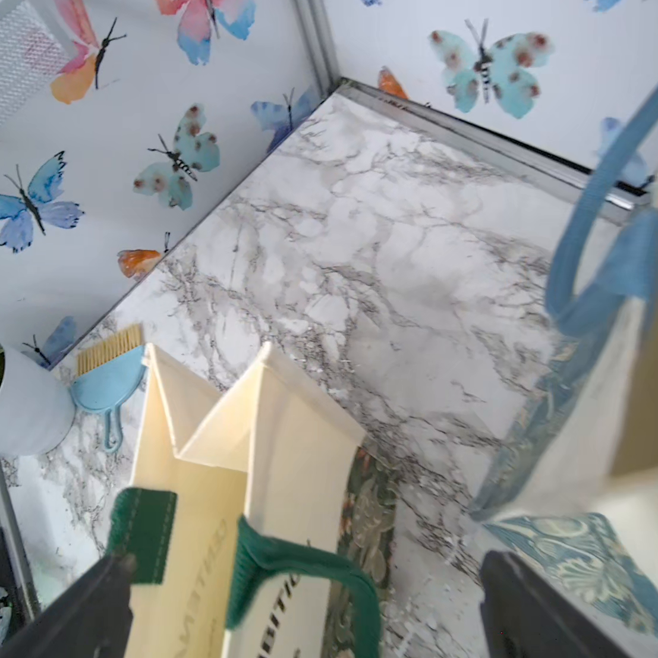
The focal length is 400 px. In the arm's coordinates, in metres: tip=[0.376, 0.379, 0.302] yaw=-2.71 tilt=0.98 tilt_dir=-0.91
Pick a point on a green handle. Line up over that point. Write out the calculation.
Green handle: pixel (296, 566)
Where the gripper would land: (404, 579)
Gap right in the image ≈ -0.026 m
Gap up in the image ≈ 0.004 m
Image right, in the arm's axes = (cos(yaw), sin(yaw)) = (cos(-2.71), sin(-2.71)) = (-0.908, -0.418)
Image up, in the arm's axes = (-sin(yaw), cos(yaw)) = (0.418, -0.908)
Move = gap right · image right + gap up · image up = -0.026 · (-0.908, -0.418) + 0.004 · (0.418, -0.908) = (0.025, 0.007) m
Goal = tip + move = (0.376, 0.379) + (0.025, 0.007) = (0.401, 0.386) m
Distance to move = √(0.025² + 0.007²) = 0.026 m
Already lined up (within 0.02 m)? 0.026 ≥ 0.02, so no
